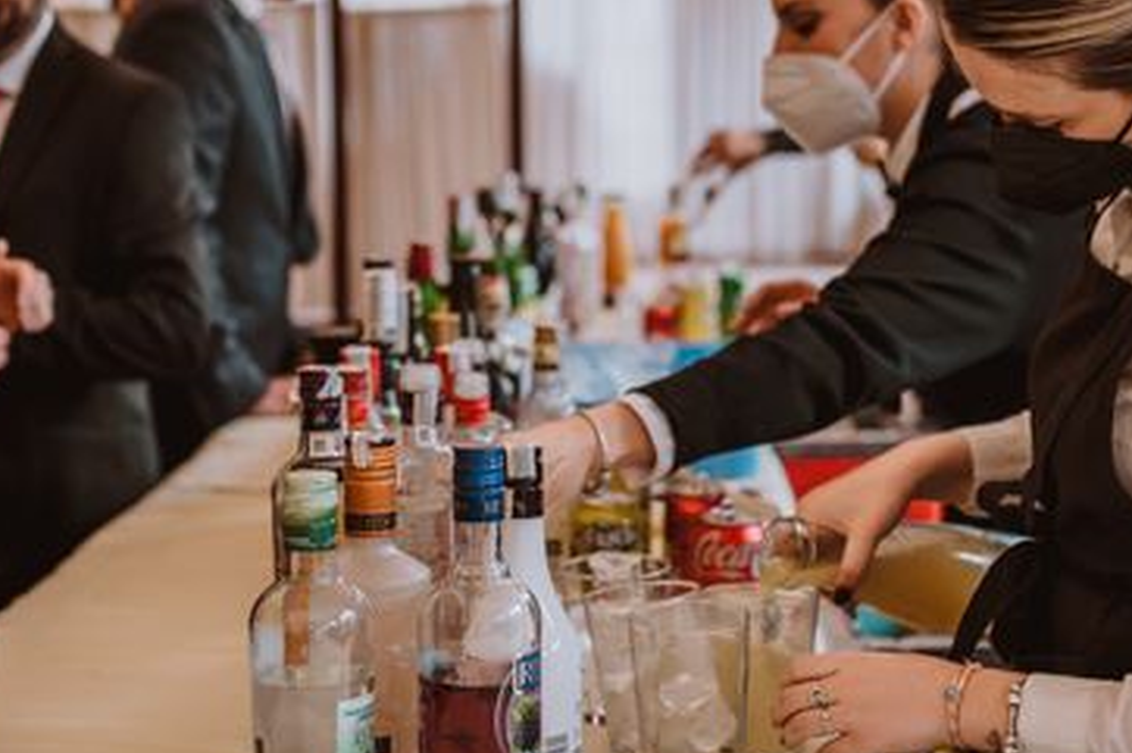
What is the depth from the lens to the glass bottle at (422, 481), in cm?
157.6
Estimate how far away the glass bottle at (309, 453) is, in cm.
120.5
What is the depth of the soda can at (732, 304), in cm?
414.5
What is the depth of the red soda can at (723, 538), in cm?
164.9
